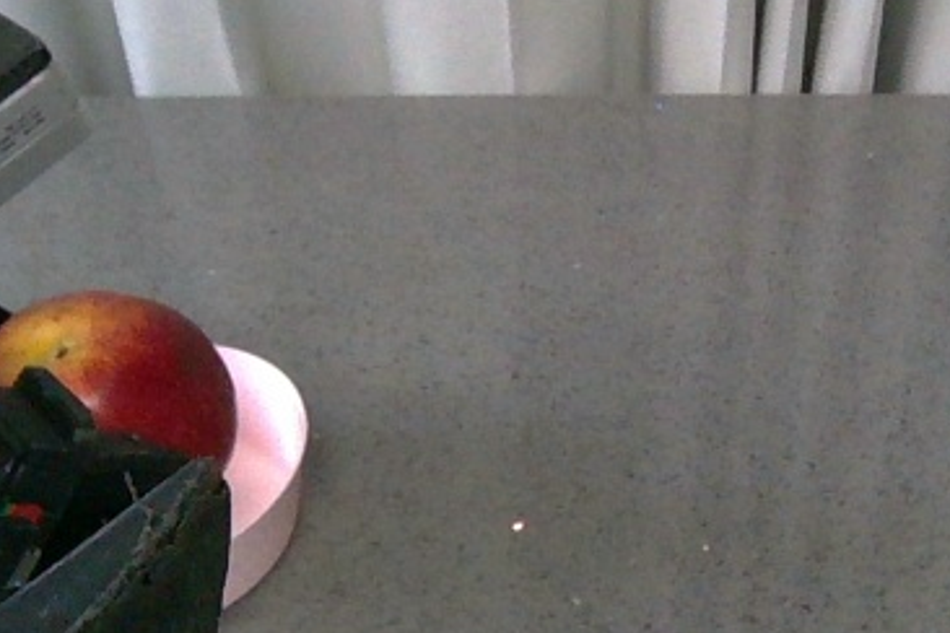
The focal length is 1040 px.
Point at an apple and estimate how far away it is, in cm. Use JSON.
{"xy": [146, 372], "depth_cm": 30.7}
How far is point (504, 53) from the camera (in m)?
0.717
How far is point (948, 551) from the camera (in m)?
0.389
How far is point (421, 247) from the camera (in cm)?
56.8
